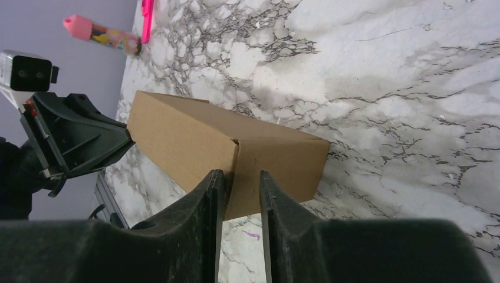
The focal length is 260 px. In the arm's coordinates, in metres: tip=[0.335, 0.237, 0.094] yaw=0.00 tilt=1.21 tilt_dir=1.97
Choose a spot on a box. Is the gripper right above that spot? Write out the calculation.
Box: at (195, 138)
Going straight down, the gripper lands at: (244, 175)
Gap right in the image: about -0.035 m
Gap up in the image: about 0.026 m
Image right, in the arm's axes = (cos(yaw), sin(yaw)) = (cos(0.00), sin(0.00)) = (1.000, 0.000)
Image up, in the arm's axes = (-sin(yaw), cos(yaw)) = (0.000, 1.000)
Move = gap right * image right + gap up * image up = -0.035 * (1.000, 0.000) + 0.026 * (0.000, 1.000) = (-0.035, 0.026) m
New position = tip + move = (0.335, 0.237) + (-0.035, 0.026) = (0.300, 0.263) m
Distance to move = sqrt((-0.035)^2 + 0.026^2) = 0.044 m
Lined up (within 0.02 m)? 0.044 >= 0.02, so no
